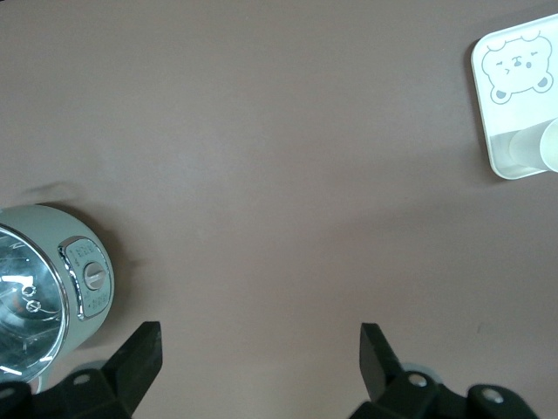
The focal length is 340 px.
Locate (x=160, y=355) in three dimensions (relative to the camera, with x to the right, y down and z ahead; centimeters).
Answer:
(-5.6, 6.6, 15.7)

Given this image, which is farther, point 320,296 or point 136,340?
point 320,296

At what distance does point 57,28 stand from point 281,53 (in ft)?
1.155

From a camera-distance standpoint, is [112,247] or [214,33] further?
[112,247]

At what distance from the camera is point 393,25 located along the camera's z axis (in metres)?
0.507

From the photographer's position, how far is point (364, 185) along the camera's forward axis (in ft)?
1.776

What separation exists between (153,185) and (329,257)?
312 millimetres

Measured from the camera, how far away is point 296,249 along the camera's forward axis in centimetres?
55.9

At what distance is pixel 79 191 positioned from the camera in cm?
55.8

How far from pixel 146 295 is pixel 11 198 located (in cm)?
27.7

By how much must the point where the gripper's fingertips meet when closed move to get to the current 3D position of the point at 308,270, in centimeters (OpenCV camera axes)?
(5.4, 3.2, 39.9)

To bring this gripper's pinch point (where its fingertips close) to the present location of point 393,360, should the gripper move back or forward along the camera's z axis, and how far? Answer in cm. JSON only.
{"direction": "back", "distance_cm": 4.6}

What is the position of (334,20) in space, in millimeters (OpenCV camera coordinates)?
(80, -292, 508)

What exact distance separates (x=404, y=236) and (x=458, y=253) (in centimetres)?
9.3

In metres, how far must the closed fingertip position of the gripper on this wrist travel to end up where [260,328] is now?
0.439

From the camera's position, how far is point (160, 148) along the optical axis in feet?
1.783

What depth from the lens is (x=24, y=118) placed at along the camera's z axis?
544 mm

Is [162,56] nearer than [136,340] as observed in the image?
No

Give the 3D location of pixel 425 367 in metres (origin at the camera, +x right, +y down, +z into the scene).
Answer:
(0.248, 0.267, 0.580)

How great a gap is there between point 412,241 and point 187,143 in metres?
0.397

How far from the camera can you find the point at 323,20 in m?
0.509

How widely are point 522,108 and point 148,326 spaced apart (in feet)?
1.976

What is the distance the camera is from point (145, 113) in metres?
0.536

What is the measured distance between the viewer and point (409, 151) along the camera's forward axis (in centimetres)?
53.2

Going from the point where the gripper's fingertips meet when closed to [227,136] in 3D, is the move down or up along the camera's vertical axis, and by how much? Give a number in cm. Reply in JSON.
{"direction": "up", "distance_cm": 18.4}
